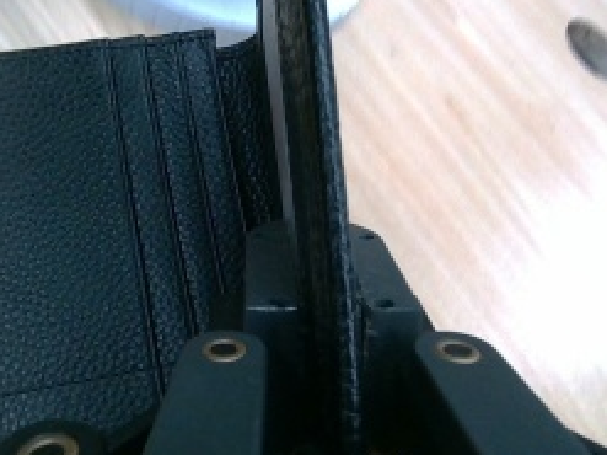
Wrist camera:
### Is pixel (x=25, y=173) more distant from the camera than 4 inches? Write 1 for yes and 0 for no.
1

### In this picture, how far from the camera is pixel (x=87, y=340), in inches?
4.6 inches.

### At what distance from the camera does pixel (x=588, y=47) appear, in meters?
0.366 meters.

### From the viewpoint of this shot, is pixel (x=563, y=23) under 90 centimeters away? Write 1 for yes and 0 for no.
1

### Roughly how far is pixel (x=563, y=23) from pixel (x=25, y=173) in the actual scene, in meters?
0.360 meters.

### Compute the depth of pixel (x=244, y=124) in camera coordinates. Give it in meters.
0.146 meters.

